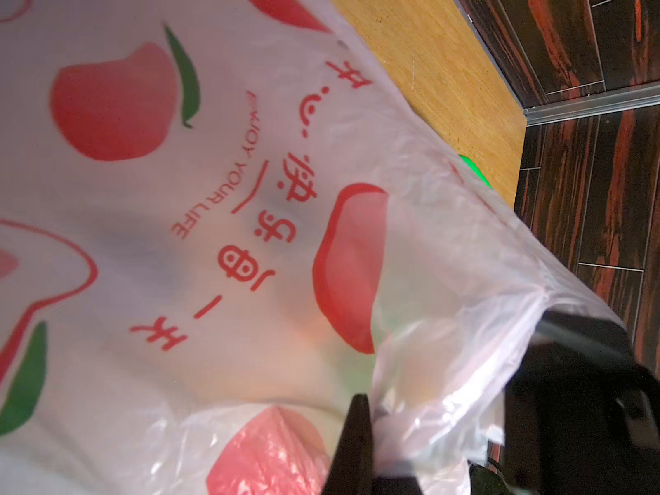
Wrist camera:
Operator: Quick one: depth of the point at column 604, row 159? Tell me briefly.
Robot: Along the camera's viewing axis, the point at column 604, row 159 is 56.1 centimeters out.
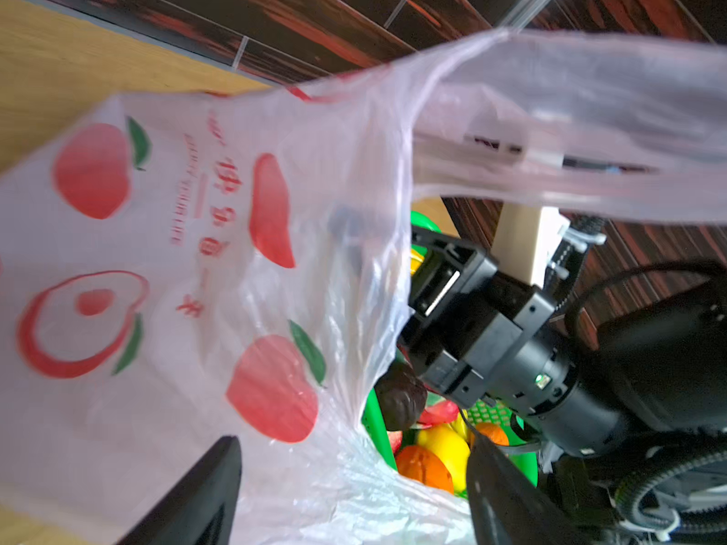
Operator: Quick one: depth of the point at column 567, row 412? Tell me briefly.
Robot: Along the camera's viewing axis, the point at column 567, row 412 is 17.9 centimeters out.
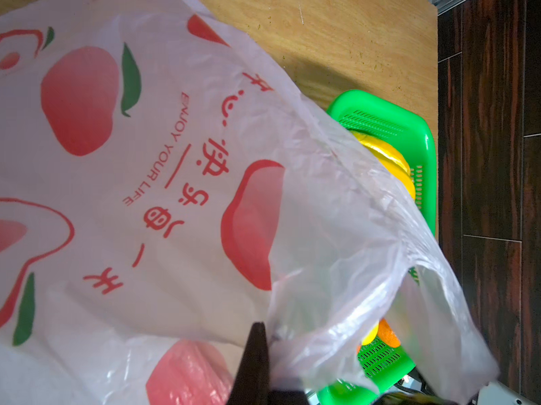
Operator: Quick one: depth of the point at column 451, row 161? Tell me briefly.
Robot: Along the camera's viewing axis, the point at column 451, row 161 is 63.8 centimeters out.
